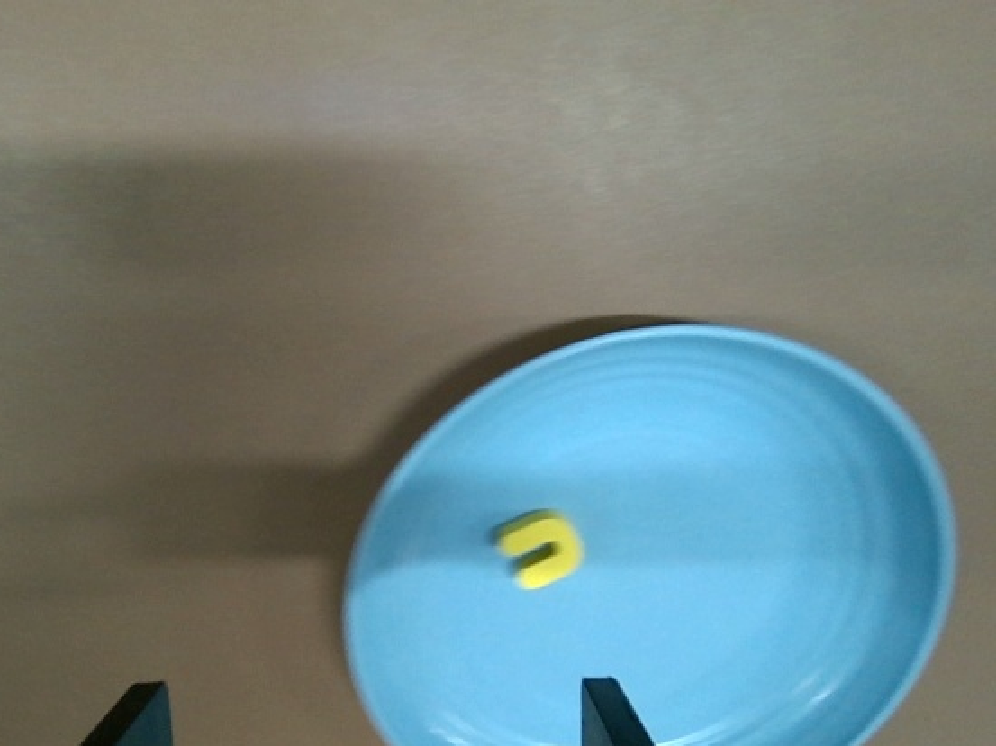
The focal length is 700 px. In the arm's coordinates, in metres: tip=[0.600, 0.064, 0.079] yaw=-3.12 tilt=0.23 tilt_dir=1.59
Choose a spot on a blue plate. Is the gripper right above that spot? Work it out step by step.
Blue plate: at (753, 503)
Where the gripper would land: (387, 552)
Error right in the picture ~ 0.124 m
Error up in the picture ~ 0.008 m
Picture right, in the arm's axes = (cos(yaw), sin(yaw)) = (cos(-3.12), sin(-3.12)) = (-1.000, -0.022)
Picture up, in the arm's axes = (-sin(yaw), cos(yaw)) = (0.022, -1.000)
Move = error right * picture right + error up * picture up = 0.124 * (-1.000, -0.022) + 0.008 * (0.022, -1.000) = (-0.124, -0.011) m
New position = tip + move = (0.600, 0.064) + (-0.124, -0.011) = (0.476, 0.053) m
Length of the move = sqrt((-0.124)**2 + (-0.011)**2) = 0.124 m
Lined up (within 0.02 m)? 0.124 >= 0.02, so no
